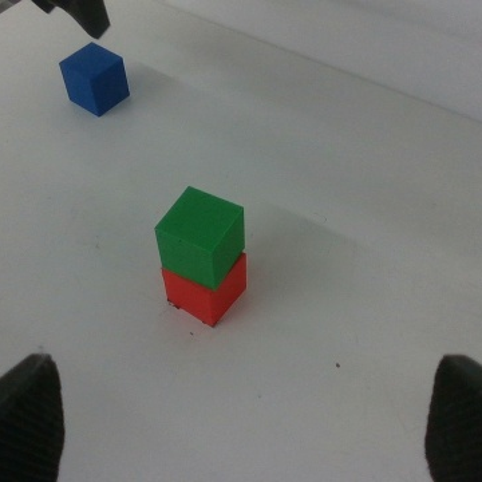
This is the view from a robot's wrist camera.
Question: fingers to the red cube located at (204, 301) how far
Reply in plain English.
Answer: 0.376 metres in a straight line.

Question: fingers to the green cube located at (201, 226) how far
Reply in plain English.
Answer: 0.335 metres in a straight line.

